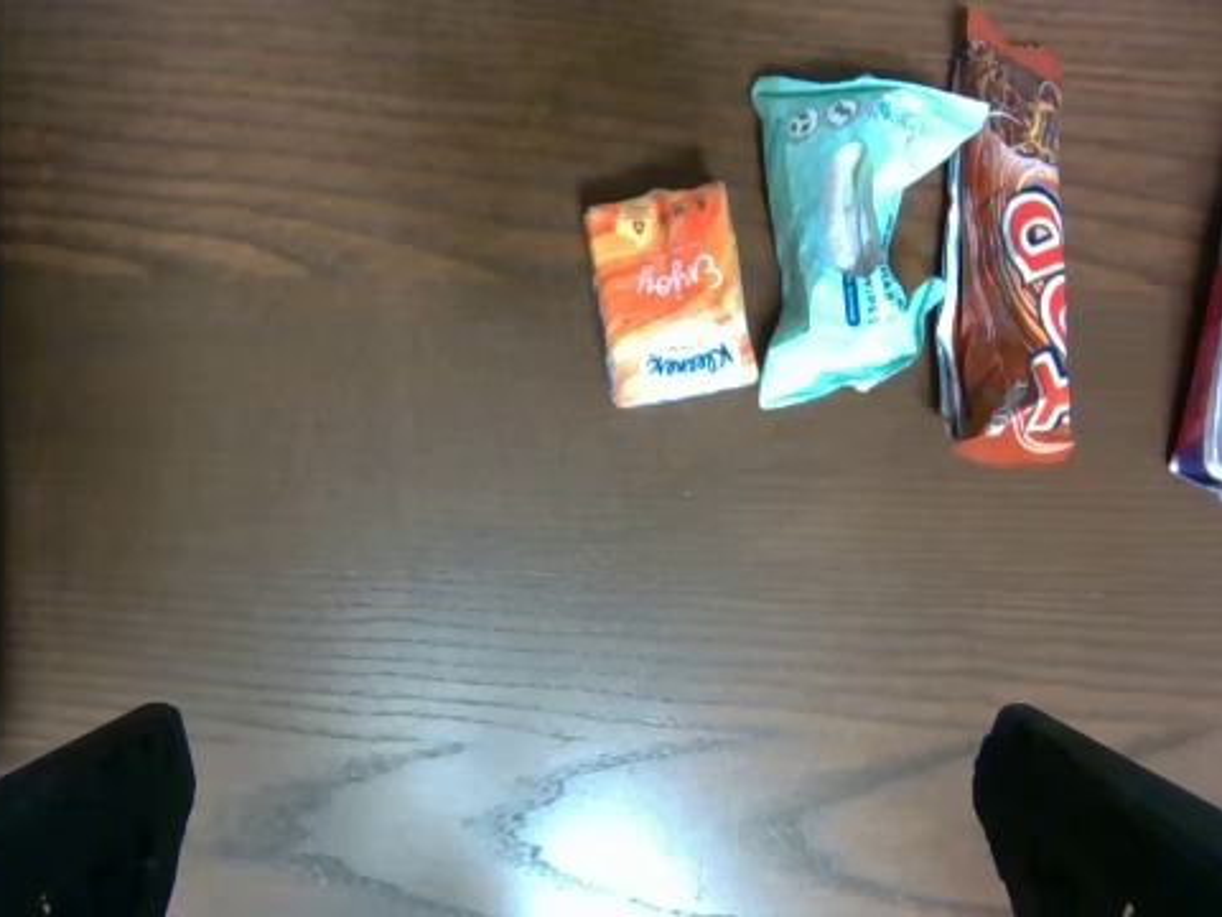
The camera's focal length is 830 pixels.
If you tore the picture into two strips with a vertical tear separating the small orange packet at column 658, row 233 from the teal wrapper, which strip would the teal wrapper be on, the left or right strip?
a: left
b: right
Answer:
b
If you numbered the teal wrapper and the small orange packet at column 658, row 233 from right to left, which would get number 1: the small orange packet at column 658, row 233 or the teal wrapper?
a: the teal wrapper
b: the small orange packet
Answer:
a
